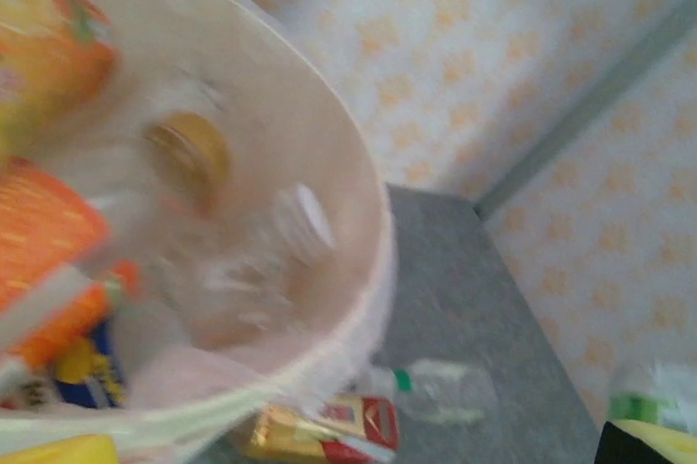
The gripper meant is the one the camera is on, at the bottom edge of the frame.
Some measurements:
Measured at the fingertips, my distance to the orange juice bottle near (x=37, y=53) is 0.217 meters.
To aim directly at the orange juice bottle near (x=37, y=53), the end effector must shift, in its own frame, up.
